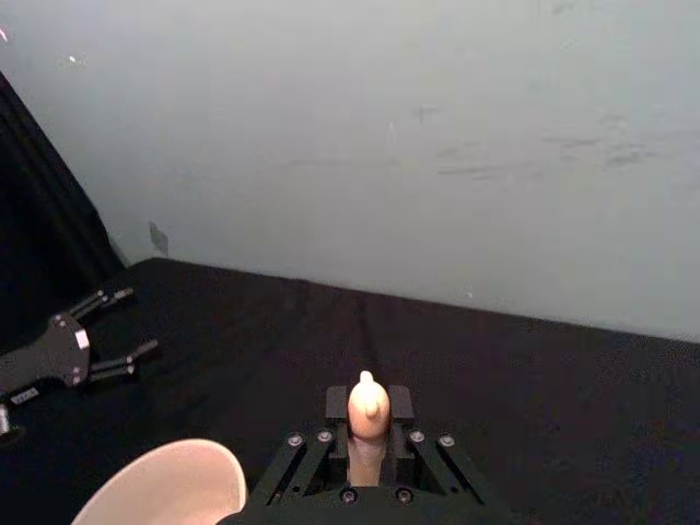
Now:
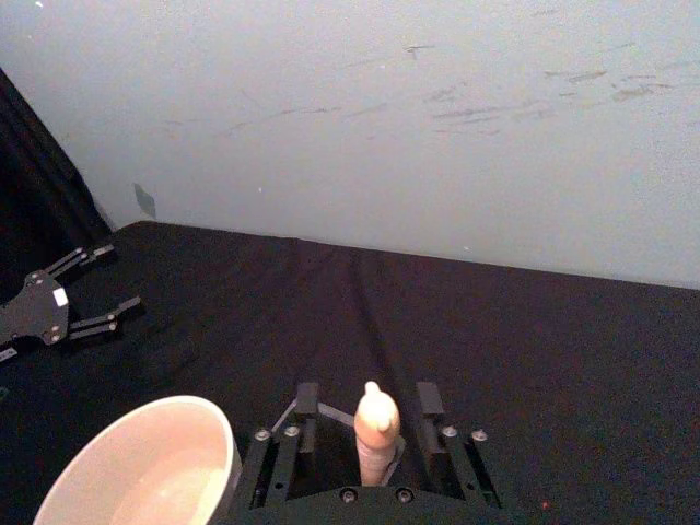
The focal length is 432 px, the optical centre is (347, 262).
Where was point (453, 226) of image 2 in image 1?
[458, 274]
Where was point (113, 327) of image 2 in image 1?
[131, 370]
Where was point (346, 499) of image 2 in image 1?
on the gripper
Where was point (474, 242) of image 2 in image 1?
[478, 289]
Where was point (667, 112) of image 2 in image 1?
[656, 177]
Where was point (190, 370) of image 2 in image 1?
[200, 410]
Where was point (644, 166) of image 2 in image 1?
[638, 225]
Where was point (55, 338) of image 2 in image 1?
[76, 380]
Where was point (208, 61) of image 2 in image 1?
[228, 115]
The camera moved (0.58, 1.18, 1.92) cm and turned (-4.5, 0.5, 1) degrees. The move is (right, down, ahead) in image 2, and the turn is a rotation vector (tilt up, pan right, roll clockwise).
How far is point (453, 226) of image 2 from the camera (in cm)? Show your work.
Same point in image 1: (458, 274)
Lens distortion: small
Corrected for the turn = (458, 274) rotated by (4.5, -0.5, -1) degrees = (454, 238)
Shift in y = 238 - 226 = 12 px
Pixels from centre = 238 - 262 = -24 px
Depth = (focal length × move down - pixels from centre × move ahead) / shift = (432 × 1.18 - (-24) × 1.92) / 12 = (509.76 - (-46.08)) / 12 = 555.84 / 12 = 46.3 cm
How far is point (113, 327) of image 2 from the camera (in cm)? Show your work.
Same point in image 1: (131, 370)
Lens distortion: small
Corrected for the turn = (131, 370) rotated by (4.5, -0.5, -1) degrees = (132, 339)
Shift in x = 132 - 113 = 19 px
Pixels from centre = 132 - 347 = -215 px
Depth = (focal length × move right - pixels from centre × move ahead) / shift = (432 × 0.58 - (-215) × 1.92) / 19 = (250.56 - (-412.8)) / 19 = 663.36 / 19 = 34.9 cm
